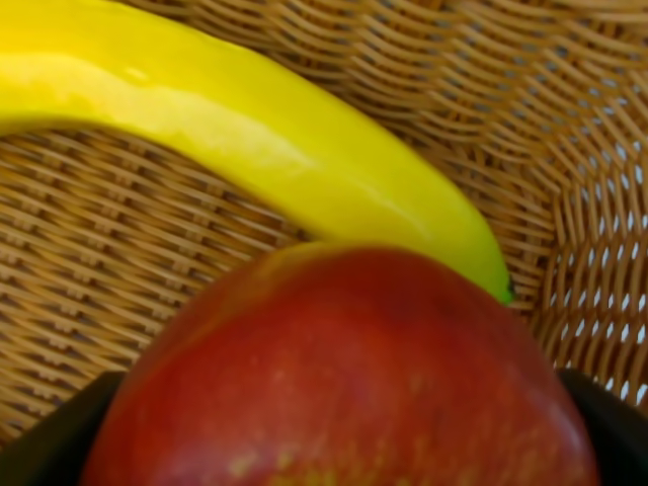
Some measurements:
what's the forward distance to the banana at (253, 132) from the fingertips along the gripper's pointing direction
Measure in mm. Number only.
49
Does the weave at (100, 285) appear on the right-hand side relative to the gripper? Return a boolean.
False
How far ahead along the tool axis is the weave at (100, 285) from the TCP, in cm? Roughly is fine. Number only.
7
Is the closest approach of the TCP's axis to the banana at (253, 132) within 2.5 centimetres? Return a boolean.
False
